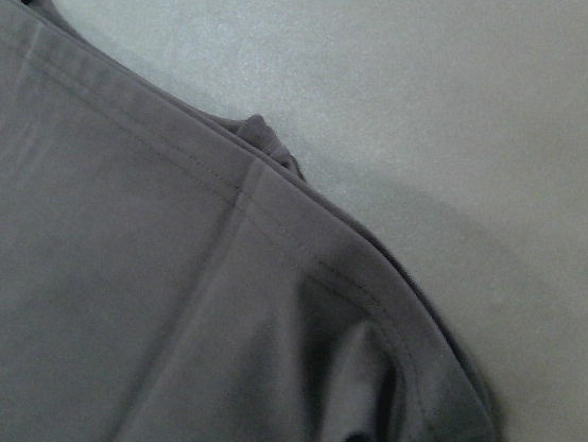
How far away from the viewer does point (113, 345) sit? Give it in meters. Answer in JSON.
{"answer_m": 0.196}

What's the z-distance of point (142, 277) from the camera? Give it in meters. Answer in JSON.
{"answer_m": 0.199}

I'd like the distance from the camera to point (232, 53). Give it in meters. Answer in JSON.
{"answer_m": 0.213}

